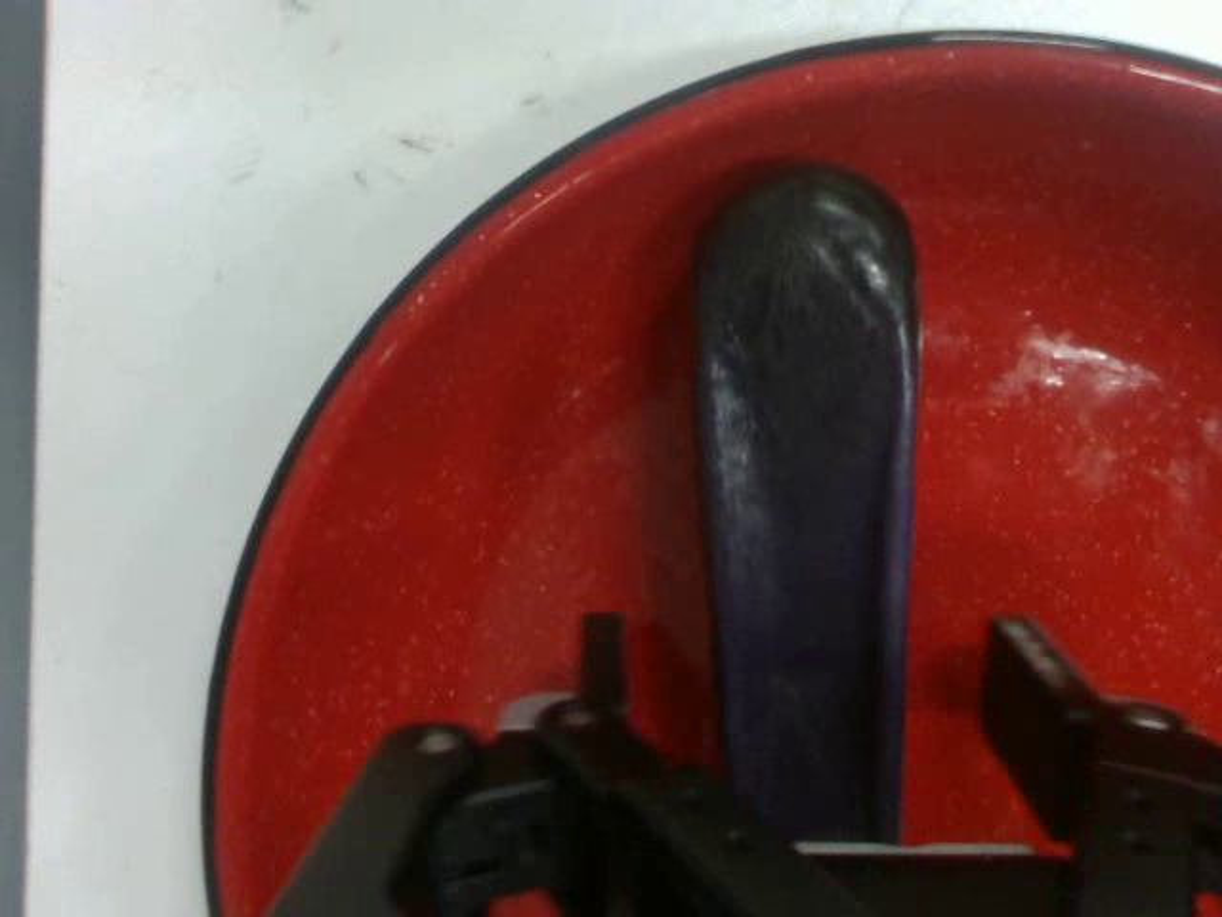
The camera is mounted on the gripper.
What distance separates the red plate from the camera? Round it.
Estimated at 9 in.

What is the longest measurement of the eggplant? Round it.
It measures roughly 4 in.

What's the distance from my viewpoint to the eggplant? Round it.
8 in from the camera.

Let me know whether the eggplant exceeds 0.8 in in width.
yes

